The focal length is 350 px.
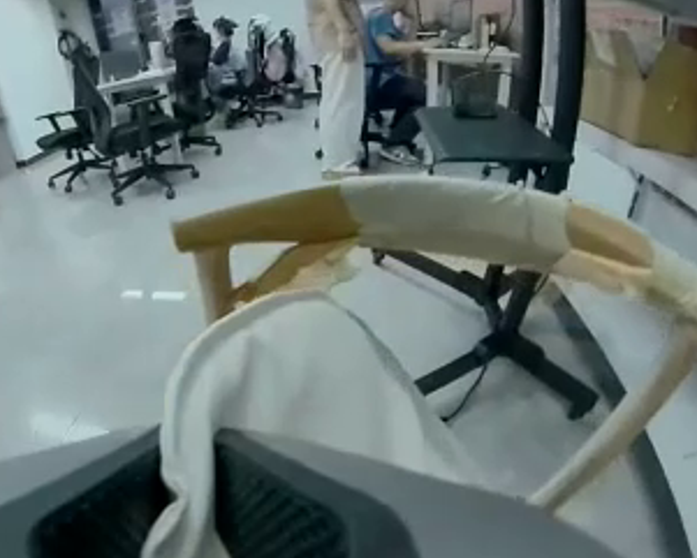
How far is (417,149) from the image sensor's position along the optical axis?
2587 mm

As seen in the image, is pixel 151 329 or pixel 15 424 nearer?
pixel 15 424

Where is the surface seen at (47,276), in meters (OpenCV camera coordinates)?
(-1.348, 0.002, 1.192)

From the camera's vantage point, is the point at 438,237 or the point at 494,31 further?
the point at 494,31

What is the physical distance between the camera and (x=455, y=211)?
0.239 m

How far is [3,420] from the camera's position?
632mm

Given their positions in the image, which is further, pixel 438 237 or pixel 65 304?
pixel 65 304

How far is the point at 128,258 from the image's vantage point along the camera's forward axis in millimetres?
1362

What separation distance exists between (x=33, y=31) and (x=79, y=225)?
3.702 m

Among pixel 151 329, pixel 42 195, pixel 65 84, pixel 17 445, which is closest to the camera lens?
pixel 17 445

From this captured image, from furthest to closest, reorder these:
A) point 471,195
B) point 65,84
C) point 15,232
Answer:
point 65,84, point 15,232, point 471,195

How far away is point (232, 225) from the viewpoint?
0.217 metres

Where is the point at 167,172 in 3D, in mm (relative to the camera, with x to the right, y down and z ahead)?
(-1320, -828, 2322)

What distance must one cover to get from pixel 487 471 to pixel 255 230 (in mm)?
812

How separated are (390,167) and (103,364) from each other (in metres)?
2.085

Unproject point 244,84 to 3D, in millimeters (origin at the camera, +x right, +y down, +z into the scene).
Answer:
(-973, -2079, 3298)

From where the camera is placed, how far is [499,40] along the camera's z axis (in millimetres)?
2298

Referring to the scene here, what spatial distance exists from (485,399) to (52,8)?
5987 mm

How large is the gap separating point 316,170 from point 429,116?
156.9cm

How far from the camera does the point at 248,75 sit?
3.264 meters

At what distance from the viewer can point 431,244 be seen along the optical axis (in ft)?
0.832

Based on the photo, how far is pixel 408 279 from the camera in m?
1.351

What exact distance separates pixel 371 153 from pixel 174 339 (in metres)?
2.078
